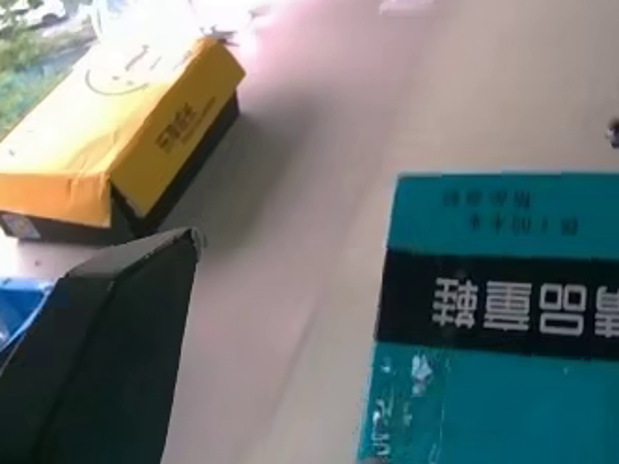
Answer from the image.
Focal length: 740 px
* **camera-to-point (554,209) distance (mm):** 289
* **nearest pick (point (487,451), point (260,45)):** point (487,451)
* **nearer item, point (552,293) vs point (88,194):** point (552,293)
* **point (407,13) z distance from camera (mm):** 737
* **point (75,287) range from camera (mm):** 78
